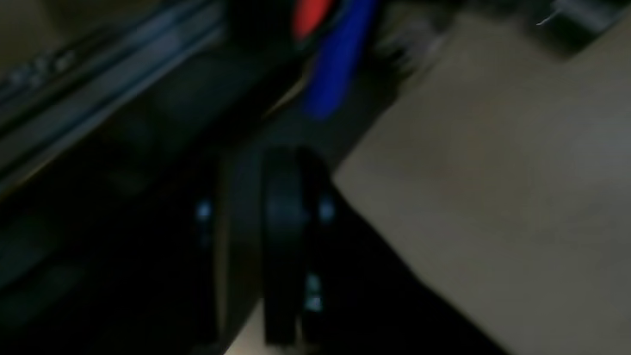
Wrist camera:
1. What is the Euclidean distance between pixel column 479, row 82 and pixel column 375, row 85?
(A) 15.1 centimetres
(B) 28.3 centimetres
B
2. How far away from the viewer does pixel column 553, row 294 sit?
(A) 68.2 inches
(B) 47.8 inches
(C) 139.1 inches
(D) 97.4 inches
B
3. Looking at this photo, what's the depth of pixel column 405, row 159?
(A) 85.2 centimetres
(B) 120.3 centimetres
B
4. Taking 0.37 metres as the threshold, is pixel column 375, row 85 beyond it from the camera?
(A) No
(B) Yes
B
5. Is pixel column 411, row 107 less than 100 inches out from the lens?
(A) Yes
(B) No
A
